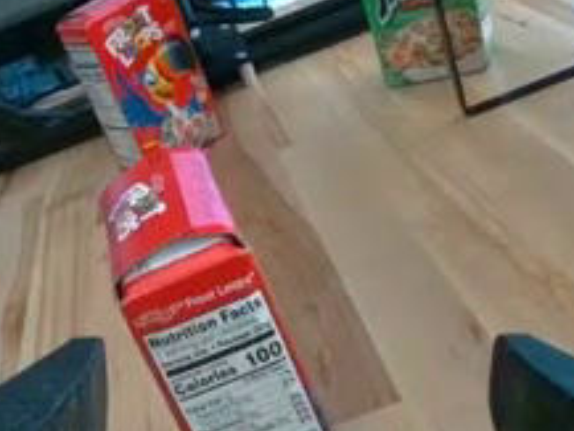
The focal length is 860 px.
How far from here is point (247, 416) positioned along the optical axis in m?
0.257

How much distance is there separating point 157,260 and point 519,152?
300 millimetres

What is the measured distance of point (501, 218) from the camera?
431 mm

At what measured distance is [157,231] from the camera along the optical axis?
24.3cm

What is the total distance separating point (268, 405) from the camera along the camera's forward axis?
257mm

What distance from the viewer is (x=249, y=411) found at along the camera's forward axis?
256 mm

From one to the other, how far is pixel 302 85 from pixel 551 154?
261 mm

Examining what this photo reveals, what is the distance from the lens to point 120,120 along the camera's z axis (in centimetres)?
59.4

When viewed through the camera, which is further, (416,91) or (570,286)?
(416,91)

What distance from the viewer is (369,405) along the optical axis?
0.345 m

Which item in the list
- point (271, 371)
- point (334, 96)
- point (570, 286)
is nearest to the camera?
point (271, 371)

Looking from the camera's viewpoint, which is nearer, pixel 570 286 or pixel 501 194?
pixel 570 286

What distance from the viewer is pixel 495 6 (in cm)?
69.8

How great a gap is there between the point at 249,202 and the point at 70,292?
12.3cm

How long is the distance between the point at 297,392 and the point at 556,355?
16.5cm

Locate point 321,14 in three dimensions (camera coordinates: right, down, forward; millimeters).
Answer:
(29, -182, 784)

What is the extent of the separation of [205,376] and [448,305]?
16.8 cm

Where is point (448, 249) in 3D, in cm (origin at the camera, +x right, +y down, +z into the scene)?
(7.7, 1.7, 42.3)

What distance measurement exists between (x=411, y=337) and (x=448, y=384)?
1.41 inches

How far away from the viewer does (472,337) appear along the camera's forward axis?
36.1 cm

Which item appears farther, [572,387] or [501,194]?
[501,194]

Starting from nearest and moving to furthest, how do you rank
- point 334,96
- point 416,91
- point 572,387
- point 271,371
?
point 572,387, point 271,371, point 416,91, point 334,96

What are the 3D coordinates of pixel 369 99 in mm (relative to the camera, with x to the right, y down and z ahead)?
(57, -82, 616)
